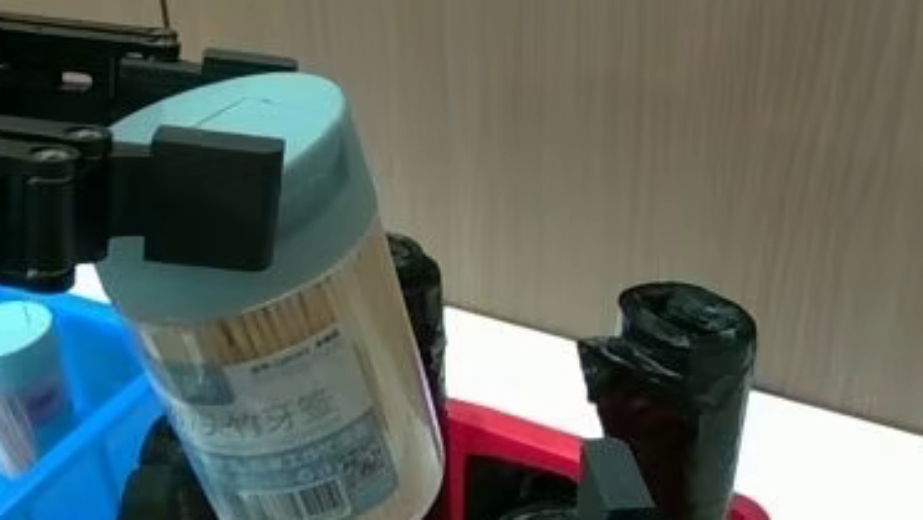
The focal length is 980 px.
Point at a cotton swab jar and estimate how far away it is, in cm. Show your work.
Location: (292, 414)
Edges: (151, 359), (399, 293)
Apparent size = √((399 − 151)² + (359 − 293)²) = 257 px
True size ≈ 4.4 cm
Depth = focal length × true size ÷ apparent size = 980 × 4.4 ÷ 257 = 16.8 cm
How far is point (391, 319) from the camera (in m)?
0.175
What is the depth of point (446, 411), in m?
0.433
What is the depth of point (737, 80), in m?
0.481
